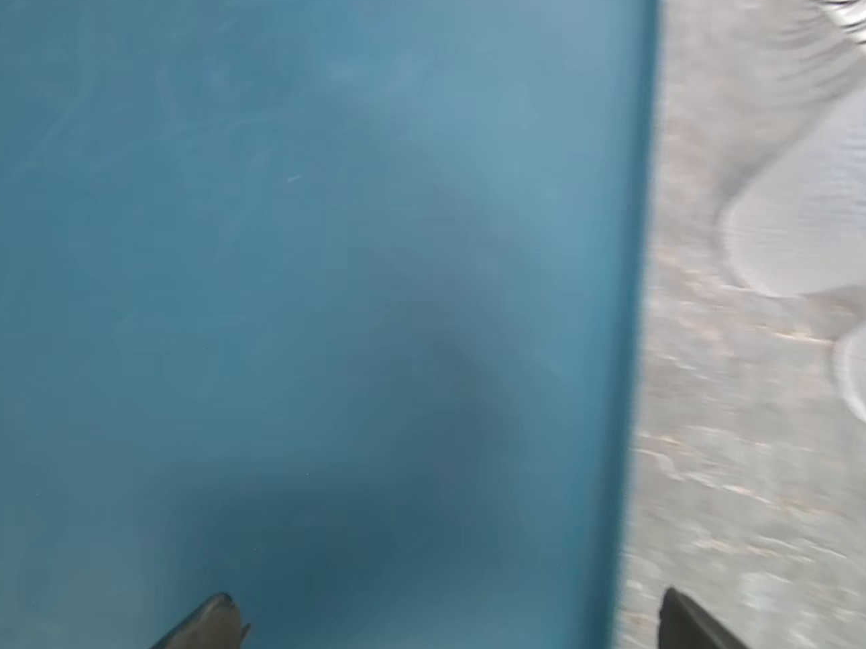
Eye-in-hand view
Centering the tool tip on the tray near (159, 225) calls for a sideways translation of 8.7 cm left.
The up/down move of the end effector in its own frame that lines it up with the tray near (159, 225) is 6.0 cm up.
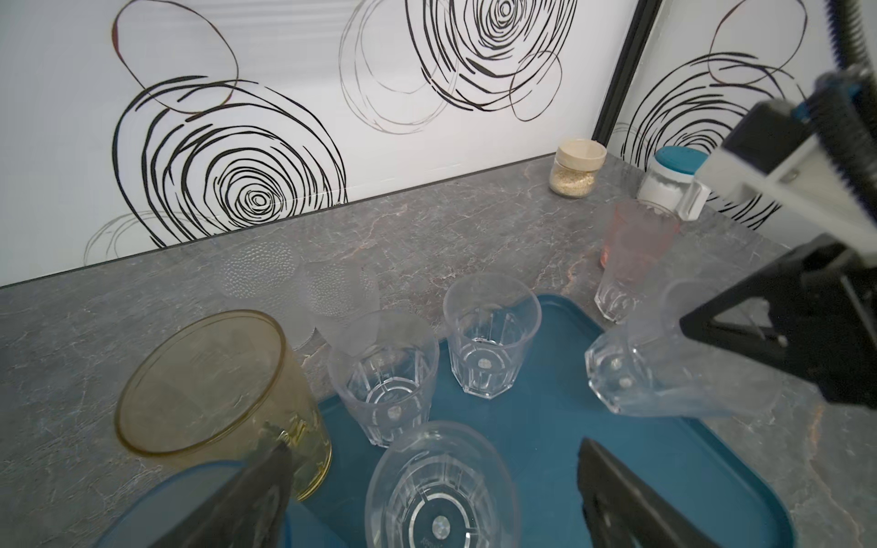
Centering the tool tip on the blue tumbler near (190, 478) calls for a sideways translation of 10.6 cm left.
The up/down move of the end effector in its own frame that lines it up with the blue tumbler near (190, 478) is 4.5 cm down.
